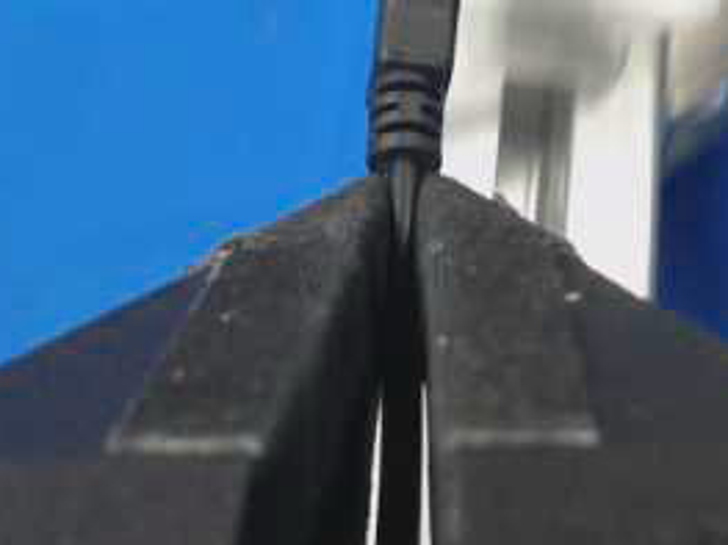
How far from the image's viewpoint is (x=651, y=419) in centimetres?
8.9

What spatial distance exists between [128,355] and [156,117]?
0.144m

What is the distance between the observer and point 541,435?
0.282ft

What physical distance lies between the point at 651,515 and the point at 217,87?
171 mm

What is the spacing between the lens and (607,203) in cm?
20.3

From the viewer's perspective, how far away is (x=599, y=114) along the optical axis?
0.682 ft

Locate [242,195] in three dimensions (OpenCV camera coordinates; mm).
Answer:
(-16, -10, 235)

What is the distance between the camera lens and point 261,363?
9.8 cm

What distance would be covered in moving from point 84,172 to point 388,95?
0.083m

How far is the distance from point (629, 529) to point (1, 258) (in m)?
0.163

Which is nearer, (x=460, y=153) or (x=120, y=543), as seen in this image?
(x=120, y=543)

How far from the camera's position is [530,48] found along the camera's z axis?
0.681 feet

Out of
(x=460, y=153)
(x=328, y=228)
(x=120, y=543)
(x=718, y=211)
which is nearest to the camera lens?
(x=120, y=543)

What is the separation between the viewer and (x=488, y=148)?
0.673 feet

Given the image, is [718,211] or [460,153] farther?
[718,211]

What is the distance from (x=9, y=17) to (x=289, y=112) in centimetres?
4.1

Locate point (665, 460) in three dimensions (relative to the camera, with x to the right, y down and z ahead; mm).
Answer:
(14, 9, 82)

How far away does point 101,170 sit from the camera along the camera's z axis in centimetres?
23.6

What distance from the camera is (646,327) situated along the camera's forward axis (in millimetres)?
105

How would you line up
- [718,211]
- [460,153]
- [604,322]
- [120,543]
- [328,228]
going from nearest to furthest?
[120,543] < [604,322] < [328,228] < [460,153] < [718,211]

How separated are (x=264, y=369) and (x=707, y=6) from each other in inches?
4.88

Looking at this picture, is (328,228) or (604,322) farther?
(328,228)

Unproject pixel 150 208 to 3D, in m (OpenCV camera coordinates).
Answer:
(-0.027, -0.008, 0.234)
